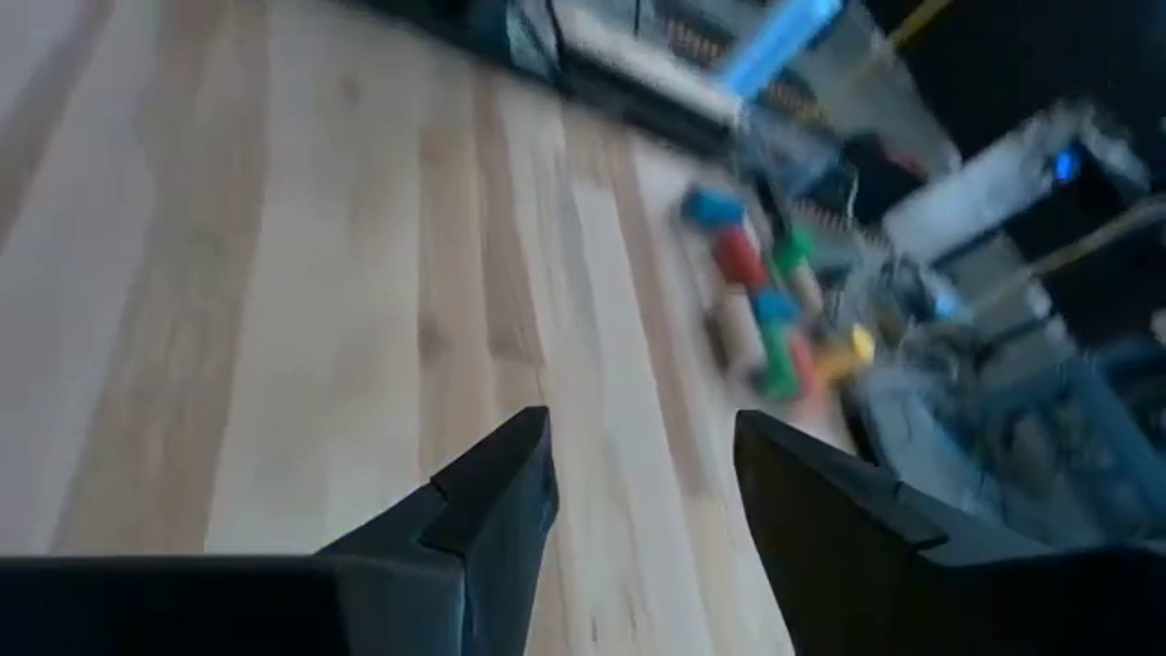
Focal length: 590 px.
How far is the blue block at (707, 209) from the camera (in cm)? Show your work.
True span ≈ 6.1 cm
Endpoints: (682, 206), (743, 214)
Span in the image = √((743 − 682)² + (214 − 206)²) = 62 px
Depth = focal length × true span ÷ span in the image = 590 × 6.1 ÷ 62 = 58.0 cm
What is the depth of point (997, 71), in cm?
337.6
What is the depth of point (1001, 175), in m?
3.258
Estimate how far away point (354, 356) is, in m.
0.308
